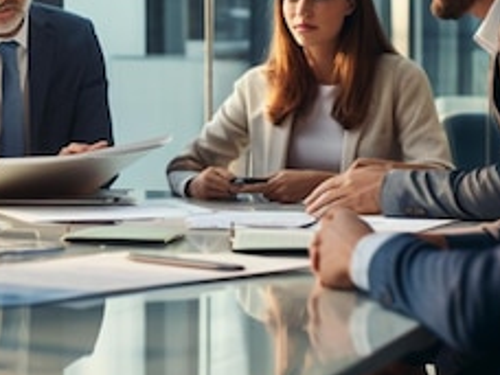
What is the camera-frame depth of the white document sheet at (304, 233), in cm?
239.5
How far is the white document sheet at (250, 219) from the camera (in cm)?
278.7
